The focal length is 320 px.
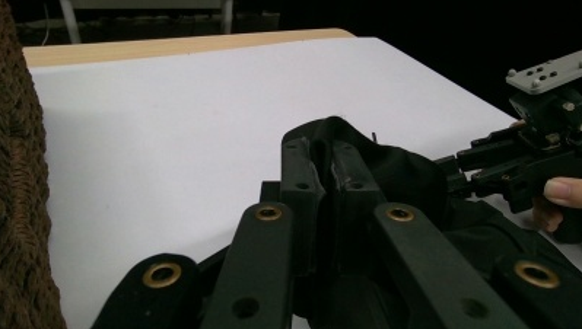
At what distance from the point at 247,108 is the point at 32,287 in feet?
0.878

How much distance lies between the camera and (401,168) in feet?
0.551

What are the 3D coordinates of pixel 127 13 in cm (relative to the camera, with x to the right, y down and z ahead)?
(-96.3, -89.1, 185.6)

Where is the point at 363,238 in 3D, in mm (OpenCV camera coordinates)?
(20, 20, 85)

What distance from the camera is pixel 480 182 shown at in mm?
262

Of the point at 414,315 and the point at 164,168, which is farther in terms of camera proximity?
the point at 164,168

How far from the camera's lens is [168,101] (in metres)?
0.353

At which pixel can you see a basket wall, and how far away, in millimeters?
[13, 205], 150 millimeters

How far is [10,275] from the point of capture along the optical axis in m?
0.124

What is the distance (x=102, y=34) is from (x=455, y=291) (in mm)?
2069

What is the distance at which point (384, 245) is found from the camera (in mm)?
68

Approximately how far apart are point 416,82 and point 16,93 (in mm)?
505

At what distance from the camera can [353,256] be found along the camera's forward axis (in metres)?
0.086

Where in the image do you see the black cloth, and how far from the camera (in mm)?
[401,176], 168 mm

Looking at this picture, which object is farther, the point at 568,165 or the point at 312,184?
the point at 568,165

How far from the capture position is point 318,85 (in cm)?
44.7

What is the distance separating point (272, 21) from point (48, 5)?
4.266 feet

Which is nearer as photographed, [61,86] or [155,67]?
[61,86]

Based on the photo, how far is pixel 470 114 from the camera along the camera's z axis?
0.475 m
